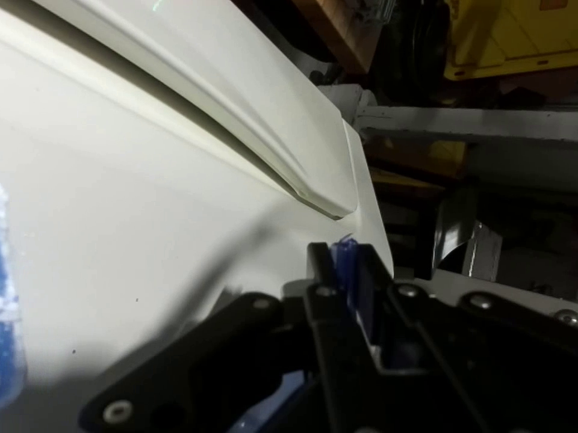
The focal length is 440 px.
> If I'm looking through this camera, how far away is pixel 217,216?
That's 0.238 m.
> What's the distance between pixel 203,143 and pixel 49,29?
It's about 0.094 m.
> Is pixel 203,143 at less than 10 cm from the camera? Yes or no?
No.
